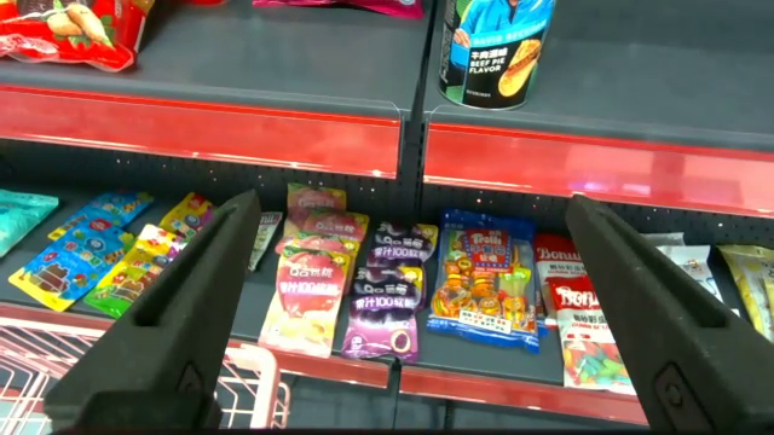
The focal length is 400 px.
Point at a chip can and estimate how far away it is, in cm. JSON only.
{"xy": [496, 29], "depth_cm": 22.3}
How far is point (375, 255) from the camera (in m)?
0.66
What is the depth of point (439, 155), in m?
0.26
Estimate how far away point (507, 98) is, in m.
0.25
